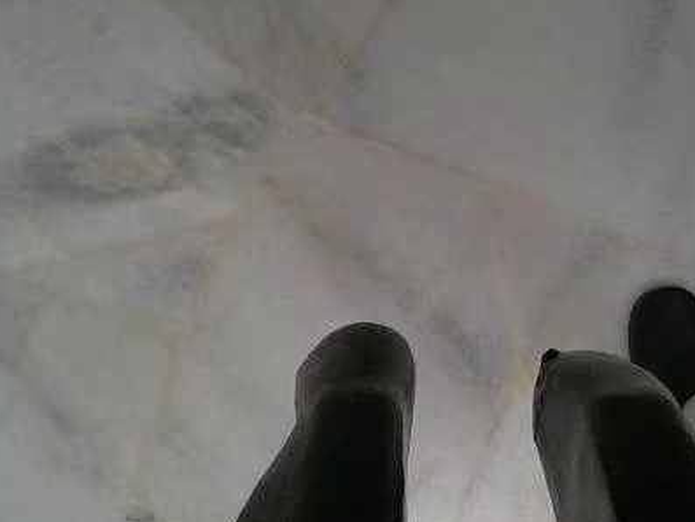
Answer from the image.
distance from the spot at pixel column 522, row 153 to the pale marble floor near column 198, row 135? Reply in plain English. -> The vector from the spot at pixel column 522, row 153 to the pale marble floor near column 198, row 135 has a length of 30.9 centimeters.
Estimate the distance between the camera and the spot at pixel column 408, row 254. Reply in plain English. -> By my estimate, the spot at pixel column 408, row 254 is 66.3 centimeters from the camera.
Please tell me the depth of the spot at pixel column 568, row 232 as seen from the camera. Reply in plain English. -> Looking through the camera, the spot at pixel column 568, row 232 is about 62.8 centimeters away.
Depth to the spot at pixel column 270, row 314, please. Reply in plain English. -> Along the camera's viewing axis, the spot at pixel column 270, row 314 is 69.7 centimeters out.
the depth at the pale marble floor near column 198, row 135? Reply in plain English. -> In camera coordinates, the pale marble floor near column 198, row 135 has a depth of 70.9 centimeters.
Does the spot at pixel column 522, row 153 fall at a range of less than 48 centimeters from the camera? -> no
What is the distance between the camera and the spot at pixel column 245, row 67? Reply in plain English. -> Measured from the camera, the spot at pixel column 245, row 67 is 69.5 centimeters away.
